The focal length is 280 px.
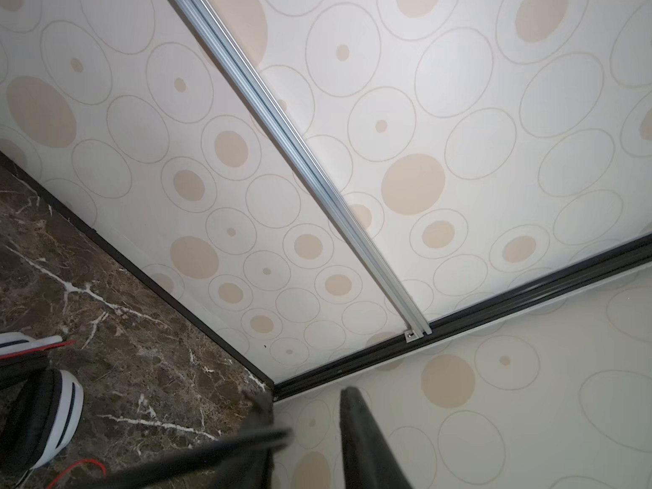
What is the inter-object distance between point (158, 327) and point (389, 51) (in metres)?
0.611

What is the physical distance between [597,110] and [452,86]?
0.707 ft

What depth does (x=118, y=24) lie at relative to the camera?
37.9 centimetres

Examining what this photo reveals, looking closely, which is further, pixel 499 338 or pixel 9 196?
pixel 499 338

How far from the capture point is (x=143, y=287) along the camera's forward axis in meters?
0.562

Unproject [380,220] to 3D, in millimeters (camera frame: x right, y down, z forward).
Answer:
(100, -41, 537)

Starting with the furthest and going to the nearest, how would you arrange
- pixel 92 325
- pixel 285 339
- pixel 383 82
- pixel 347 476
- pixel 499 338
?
pixel 285 339 → pixel 499 338 → pixel 92 325 → pixel 383 82 → pixel 347 476

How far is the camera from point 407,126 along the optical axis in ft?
1.471

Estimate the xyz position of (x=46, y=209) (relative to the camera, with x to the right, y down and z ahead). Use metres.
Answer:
(-0.493, -0.058, 0.467)

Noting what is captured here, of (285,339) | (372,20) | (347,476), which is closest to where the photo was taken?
(347,476)

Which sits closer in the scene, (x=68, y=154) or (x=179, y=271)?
(x=68, y=154)

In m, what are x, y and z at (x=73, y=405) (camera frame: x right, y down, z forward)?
(-0.303, 0.181, 0.322)

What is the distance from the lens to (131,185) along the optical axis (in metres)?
0.507

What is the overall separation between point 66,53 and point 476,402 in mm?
864

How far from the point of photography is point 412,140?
45.9 cm

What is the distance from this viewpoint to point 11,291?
38.3 centimetres

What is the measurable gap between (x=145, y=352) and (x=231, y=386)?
213 mm

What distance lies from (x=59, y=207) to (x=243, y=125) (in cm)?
38.0

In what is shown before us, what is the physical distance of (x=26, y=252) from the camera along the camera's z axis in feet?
1.369

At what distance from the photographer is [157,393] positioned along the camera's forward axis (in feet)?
1.633

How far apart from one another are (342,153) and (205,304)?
18.03 inches

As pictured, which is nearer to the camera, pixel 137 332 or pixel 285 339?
pixel 137 332

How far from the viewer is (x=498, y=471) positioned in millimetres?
458
